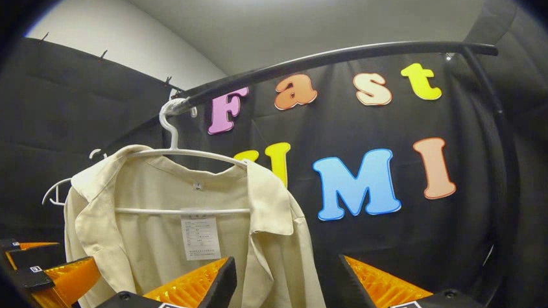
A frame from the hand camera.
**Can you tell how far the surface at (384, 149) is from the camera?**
In this image, the depth of the surface at (384, 149) is roughly 79.7 cm.

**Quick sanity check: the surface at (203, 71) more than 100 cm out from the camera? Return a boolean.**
True

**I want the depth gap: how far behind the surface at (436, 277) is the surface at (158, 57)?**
Along the optical axis, the surface at (158, 57) lies beyond the surface at (436, 277) by 128.8 cm.

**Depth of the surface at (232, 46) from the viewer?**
Along the camera's viewing axis, the surface at (232, 46) is 231.4 cm out.

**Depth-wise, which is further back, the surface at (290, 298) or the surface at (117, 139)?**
Of the surface at (290, 298) and the surface at (117, 139), the more distant from the viewpoint is the surface at (117, 139).

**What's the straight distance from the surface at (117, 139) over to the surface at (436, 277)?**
Measured in 3D, the distance from the surface at (117, 139) to the surface at (436, 277) is 124.4 cm.

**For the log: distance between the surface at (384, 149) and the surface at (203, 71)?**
The 3D distance between the surface at (384, 149) and the surface at (203, 71) comes to 249.6 cm.

